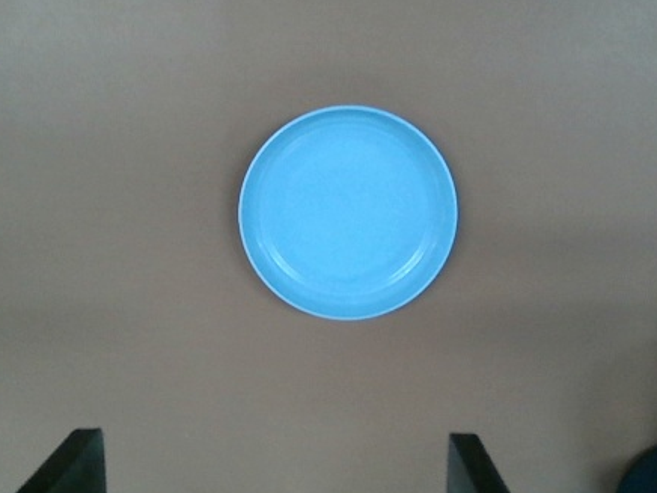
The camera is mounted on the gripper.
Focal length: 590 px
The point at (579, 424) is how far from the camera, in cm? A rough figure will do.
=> Approximately 61 cm.
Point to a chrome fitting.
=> I don't see the chrome fitting anywhere in the frame.
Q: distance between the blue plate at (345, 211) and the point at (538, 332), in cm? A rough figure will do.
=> Best guess: 23 cm.
